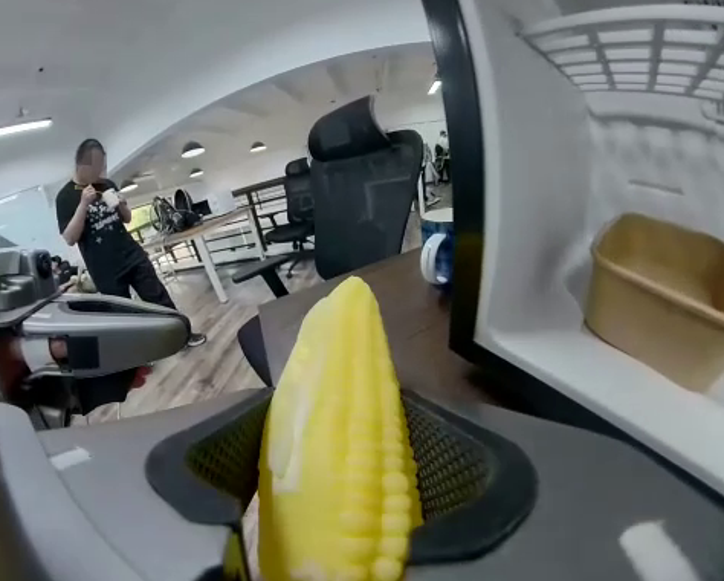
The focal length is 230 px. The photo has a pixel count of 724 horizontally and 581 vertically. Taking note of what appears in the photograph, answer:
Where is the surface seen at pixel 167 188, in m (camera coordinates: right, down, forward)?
(-4.078, -2.107, 3.632)

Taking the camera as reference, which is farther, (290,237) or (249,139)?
(249,139)

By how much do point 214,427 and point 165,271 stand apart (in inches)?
182.67

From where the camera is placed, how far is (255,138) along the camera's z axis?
3489mm

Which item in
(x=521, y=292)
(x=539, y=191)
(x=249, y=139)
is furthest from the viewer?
(x=249, y=139)

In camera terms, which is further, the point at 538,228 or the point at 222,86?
the point at 222,86

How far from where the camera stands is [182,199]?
1.81 m

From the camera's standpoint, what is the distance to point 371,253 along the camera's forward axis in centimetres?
77.1

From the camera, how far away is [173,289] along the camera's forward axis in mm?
2634

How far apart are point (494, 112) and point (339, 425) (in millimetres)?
144

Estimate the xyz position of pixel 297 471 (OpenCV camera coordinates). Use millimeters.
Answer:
(-22, 65, 70)

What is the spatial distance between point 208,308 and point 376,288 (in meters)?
2.29

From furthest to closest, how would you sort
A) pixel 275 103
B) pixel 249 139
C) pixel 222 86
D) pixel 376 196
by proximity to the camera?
pixel 249 139
pixel 275 103
pixel 222 86
pixel 376 196

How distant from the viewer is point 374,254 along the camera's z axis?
2.508 feet

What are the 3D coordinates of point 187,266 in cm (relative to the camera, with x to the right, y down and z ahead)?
(-299.1, -37.3, 332.5)

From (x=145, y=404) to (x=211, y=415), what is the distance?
172.5 centimetres

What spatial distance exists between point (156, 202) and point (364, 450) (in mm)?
2720

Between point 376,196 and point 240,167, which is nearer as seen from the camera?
point 376,196

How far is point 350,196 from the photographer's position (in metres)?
0.75

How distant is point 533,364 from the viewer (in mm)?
117

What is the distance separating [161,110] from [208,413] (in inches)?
154.51

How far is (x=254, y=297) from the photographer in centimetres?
209.0

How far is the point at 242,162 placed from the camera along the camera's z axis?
12.301ft
